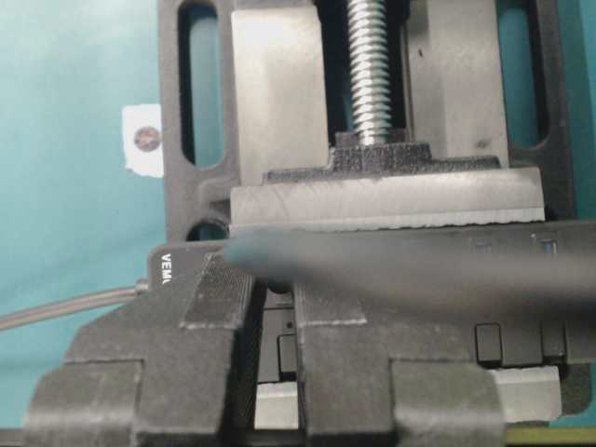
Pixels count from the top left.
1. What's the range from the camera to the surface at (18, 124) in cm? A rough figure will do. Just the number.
25
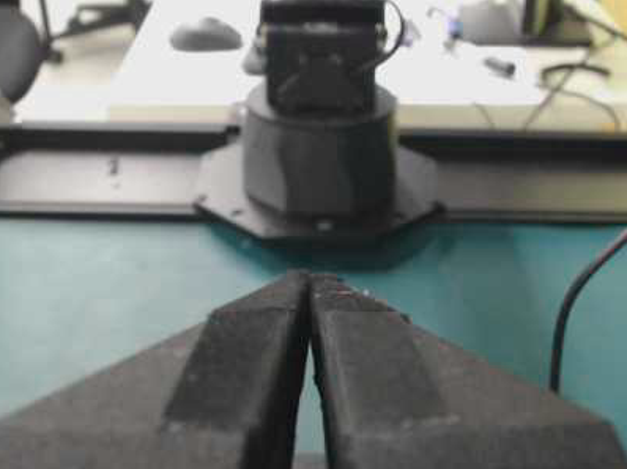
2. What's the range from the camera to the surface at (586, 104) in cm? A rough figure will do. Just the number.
107
